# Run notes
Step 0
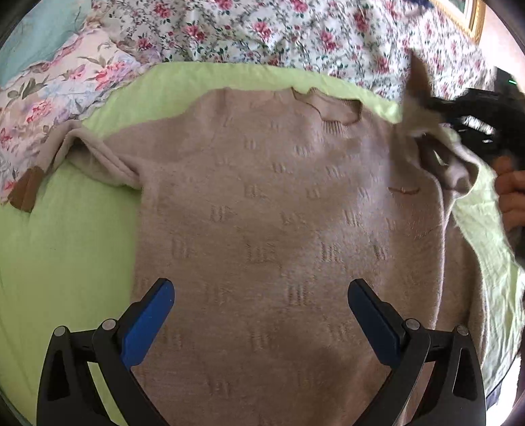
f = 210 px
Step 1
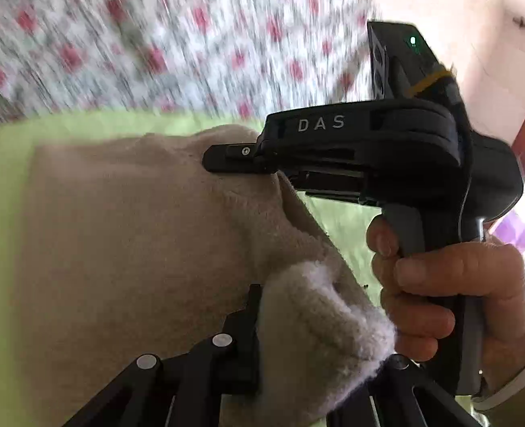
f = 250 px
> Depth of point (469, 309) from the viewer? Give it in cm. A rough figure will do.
Around 7 cm.
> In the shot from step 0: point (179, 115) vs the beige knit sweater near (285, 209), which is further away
The farther one is point (179, 115).
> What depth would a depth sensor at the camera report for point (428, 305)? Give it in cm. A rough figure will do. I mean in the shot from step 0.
Roughly 14 cm.
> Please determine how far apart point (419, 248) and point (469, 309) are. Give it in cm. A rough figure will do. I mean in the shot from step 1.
That's roughly 4 cm.
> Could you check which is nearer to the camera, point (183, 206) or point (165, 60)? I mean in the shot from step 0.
It looks like point (183, 206) is nearer.
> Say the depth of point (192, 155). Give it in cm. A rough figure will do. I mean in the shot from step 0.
22 cm.
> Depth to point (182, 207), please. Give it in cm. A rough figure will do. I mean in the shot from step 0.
The depth is 18 cm.
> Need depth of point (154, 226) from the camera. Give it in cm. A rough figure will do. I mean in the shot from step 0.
It's roughly 17 cm from the lens.
